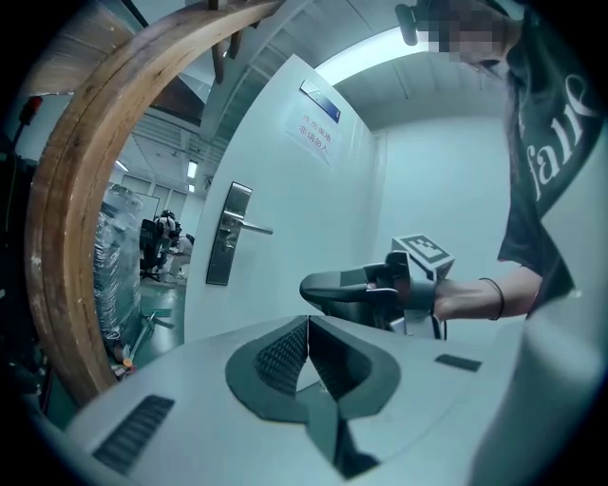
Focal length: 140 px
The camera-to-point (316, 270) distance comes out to 70 centimetres.
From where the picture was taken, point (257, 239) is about 48 centimetres away.
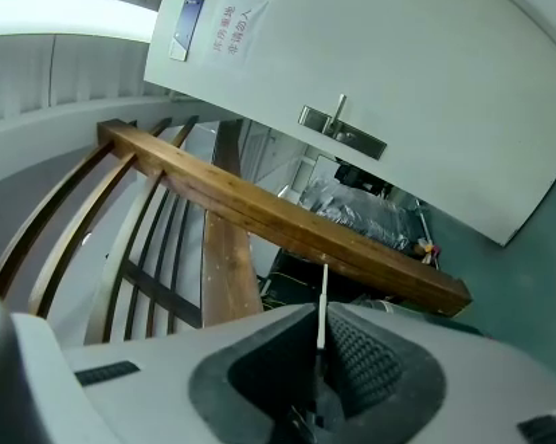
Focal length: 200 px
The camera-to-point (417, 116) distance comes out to 56 centimetres.
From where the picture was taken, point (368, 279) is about 87 centimetres away.
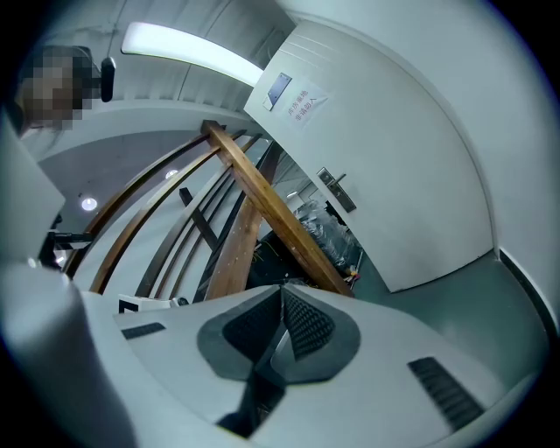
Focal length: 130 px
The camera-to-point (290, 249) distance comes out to 108 centimetres.
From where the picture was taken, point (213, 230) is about 220 centimetres away.
